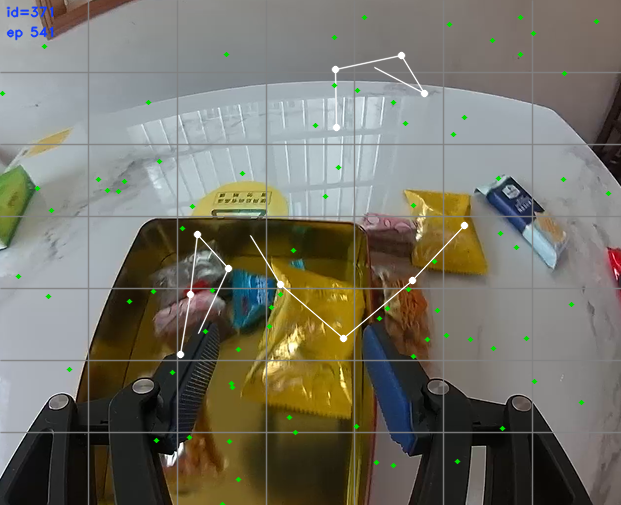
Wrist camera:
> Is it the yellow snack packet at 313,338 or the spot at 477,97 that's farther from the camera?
The spot at 477,97.
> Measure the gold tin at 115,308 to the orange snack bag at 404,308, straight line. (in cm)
20.4 cm.
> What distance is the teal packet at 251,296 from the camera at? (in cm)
20.9 cm.
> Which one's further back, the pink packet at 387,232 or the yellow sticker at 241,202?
The yellow sticker.
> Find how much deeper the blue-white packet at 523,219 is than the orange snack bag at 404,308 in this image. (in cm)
5.6 cm.
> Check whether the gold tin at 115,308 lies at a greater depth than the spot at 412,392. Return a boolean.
True
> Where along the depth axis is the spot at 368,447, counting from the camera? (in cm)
13.3 cm.
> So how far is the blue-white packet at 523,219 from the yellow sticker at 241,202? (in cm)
29.4 cm.
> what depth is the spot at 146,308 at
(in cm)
21.8 cm.
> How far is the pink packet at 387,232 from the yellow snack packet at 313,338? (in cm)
10.3 cm.
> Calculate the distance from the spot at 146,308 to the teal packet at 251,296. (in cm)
9.2 cm.
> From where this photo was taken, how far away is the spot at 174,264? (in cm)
21.6 cm.
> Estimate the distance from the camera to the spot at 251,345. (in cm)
21.0 cm.
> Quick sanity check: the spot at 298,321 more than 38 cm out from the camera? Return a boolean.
False
